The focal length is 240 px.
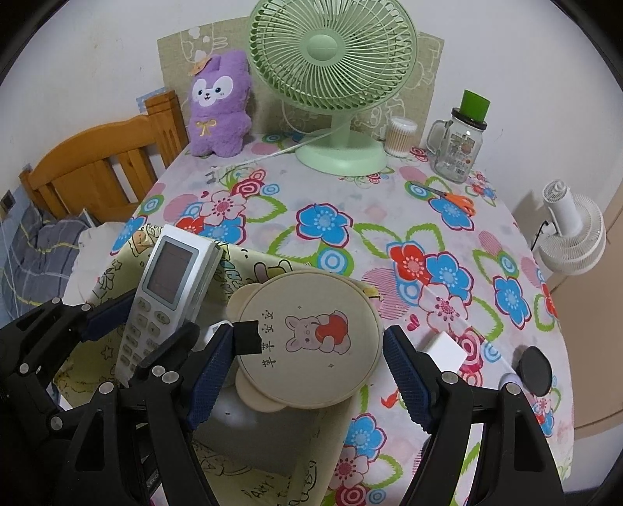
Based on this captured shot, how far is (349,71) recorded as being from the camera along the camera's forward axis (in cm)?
20.5

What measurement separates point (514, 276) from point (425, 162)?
29.2 cm

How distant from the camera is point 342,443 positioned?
0.09 metres

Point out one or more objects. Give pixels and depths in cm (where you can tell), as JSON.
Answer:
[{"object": "glass mug", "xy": [460, 148]}, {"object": "purple plush", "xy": [220, 105], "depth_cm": 33.6}, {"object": "swab jar", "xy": [400, 136], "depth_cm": 39.3}, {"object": "round beige case", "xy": [312, 343], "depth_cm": 10.9}, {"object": "green fan", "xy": [330, 57]}, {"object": "white block", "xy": [443, 347], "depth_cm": 18.6}]

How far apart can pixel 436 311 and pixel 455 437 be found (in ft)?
0.70

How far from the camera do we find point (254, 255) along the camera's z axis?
0.490 feet

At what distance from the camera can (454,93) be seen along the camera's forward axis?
0.35 metres

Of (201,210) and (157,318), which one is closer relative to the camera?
(157,318)

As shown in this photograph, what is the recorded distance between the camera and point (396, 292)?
0.808 feet

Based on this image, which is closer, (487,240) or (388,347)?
(388,347)

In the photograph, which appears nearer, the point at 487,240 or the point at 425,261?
the point at 425,261

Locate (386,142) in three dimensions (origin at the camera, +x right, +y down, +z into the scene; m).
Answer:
(0.159, -0.256, 0.430)

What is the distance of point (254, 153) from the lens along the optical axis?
41.6 centimetres

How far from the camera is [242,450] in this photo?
0.15 m

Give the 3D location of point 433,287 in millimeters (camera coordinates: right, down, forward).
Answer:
(143, 24, 250)

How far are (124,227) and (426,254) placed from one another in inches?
17.68

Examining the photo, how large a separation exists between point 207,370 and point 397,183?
1.277 feet

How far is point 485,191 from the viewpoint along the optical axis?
38.7 centimetres
